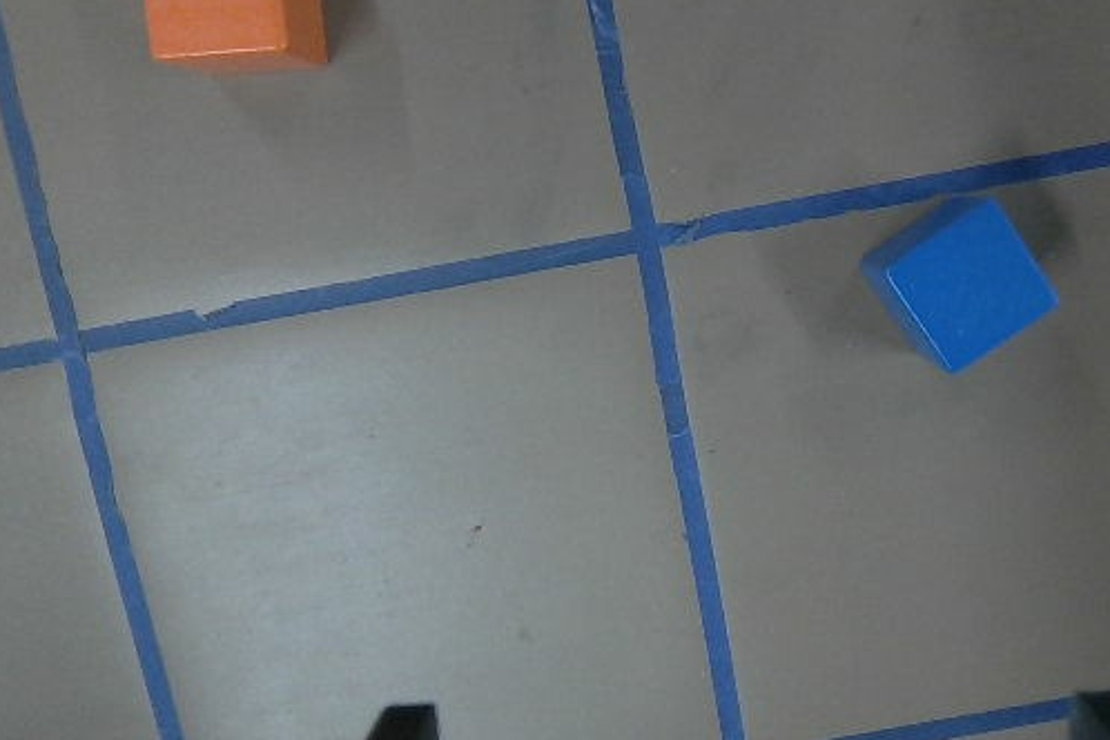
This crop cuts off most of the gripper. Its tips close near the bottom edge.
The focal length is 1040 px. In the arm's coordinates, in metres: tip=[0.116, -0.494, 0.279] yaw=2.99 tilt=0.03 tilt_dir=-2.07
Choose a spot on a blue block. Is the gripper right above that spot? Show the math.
Blue block: pixel (957, 279)
Spot straight below the gripper: (694, 430)
Error right in the image ≈ 0.097 m
Error up in the image ≈ 0.063 m
Image right, in the arm's axes = (cos(yaw), sin(yaw)) = (cos(2.99), sin(2.99)) = (-0.989, 0.151)
Image up, in the arm's axes = (-sin(yaw), cos(yaw)) = (-0.151, -0.989)
Move = error right × image right + error up × image up = 0.097 × (-0.989, 0.151) + 0.063 × (-0.151, -0.989) = (-0.105, -0.048) m
New position = tip + move = (0.116, -0.494) + (-0.105, -0.048) = (0.011, -0.542) m
Distance to move = √((-0.105)² + (-0.048)²) = 0.115 m
Lined up (within 0.02 m)? 0.115 ≥ 0.02, so no
